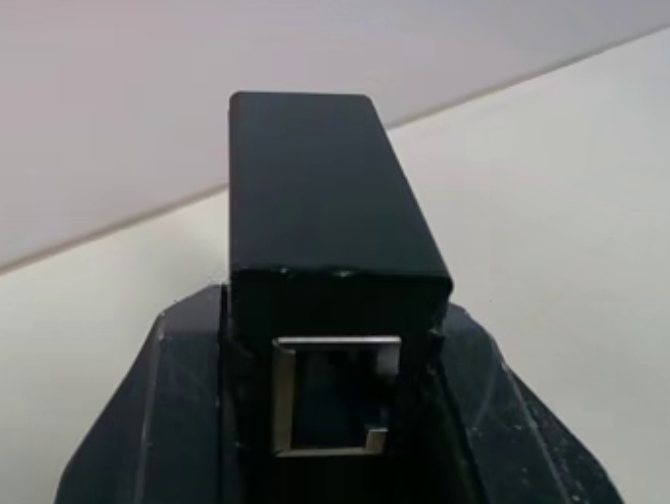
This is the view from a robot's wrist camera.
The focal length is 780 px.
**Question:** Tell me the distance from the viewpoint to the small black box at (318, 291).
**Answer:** The depth is 6.6 cm.

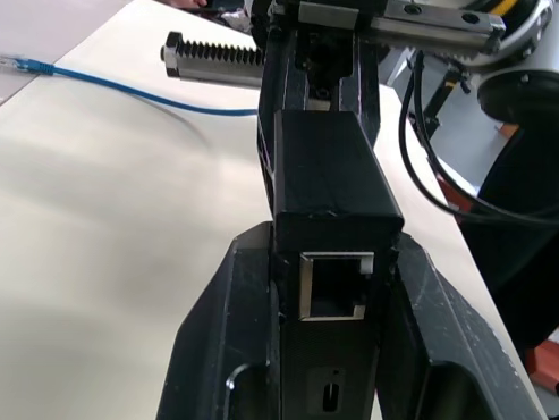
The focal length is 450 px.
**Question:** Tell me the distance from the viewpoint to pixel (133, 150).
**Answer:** The depth is 33.6 cm.

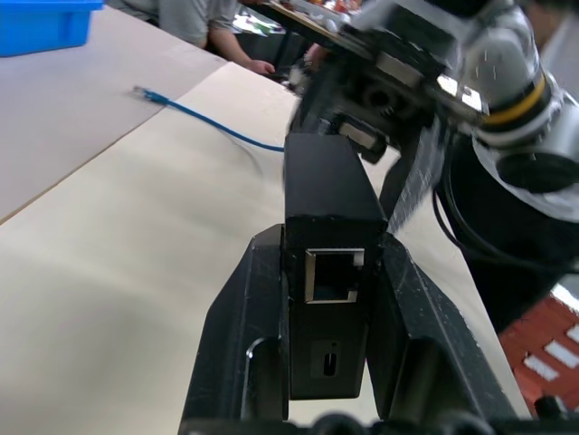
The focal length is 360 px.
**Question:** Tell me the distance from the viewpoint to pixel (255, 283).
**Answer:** The depth is 7.1 cm.

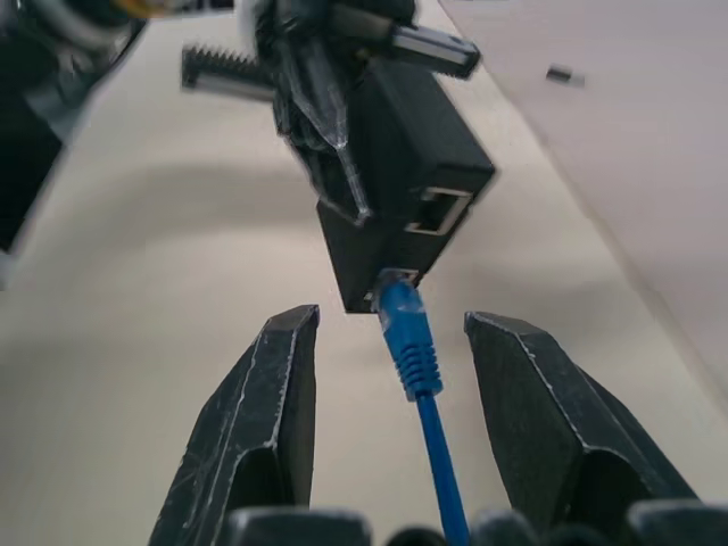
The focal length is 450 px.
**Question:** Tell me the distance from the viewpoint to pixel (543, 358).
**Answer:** The depth is 7.2 cm.

